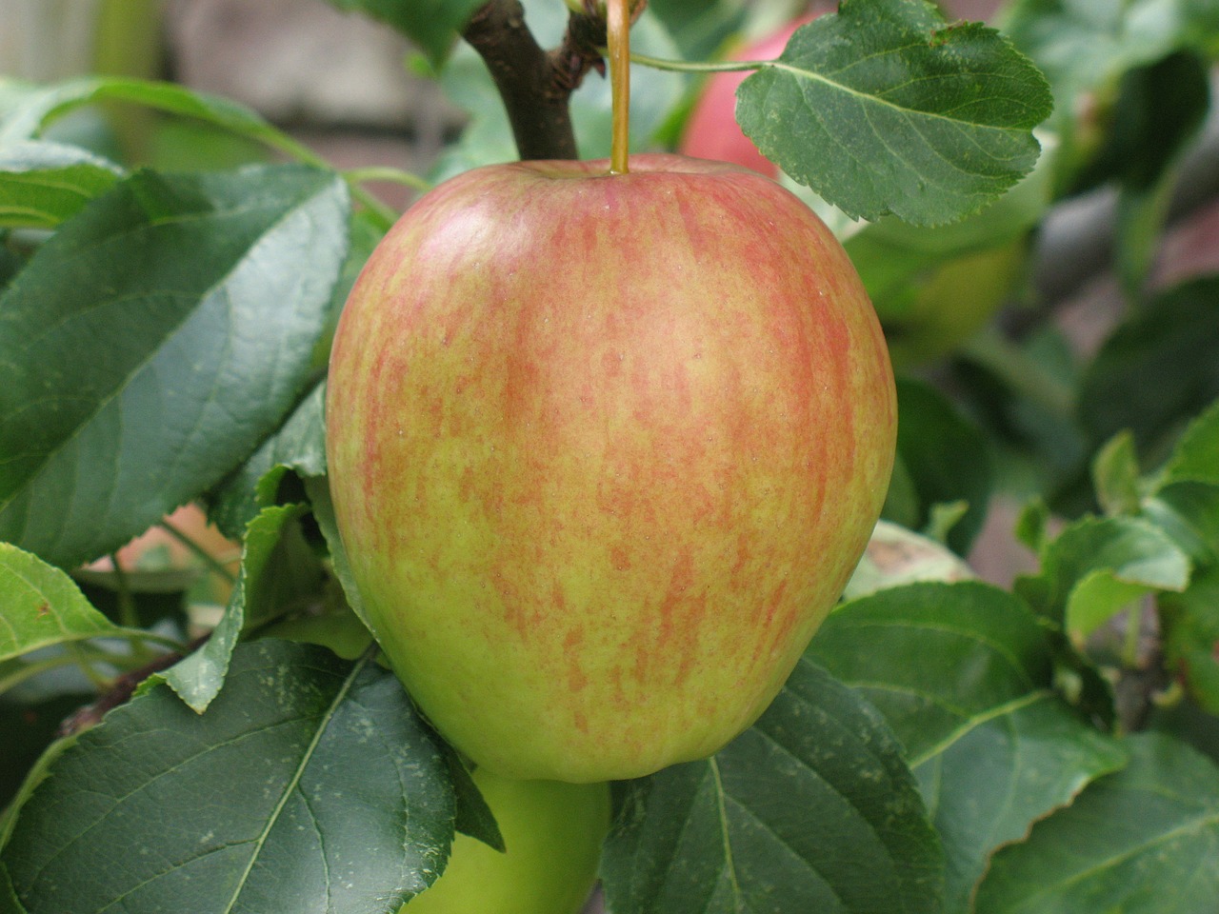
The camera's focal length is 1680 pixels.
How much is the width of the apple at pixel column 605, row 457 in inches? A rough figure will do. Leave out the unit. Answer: 3
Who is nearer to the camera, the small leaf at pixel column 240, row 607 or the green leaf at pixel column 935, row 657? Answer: small leaf
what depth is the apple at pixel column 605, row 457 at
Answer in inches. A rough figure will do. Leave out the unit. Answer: 8
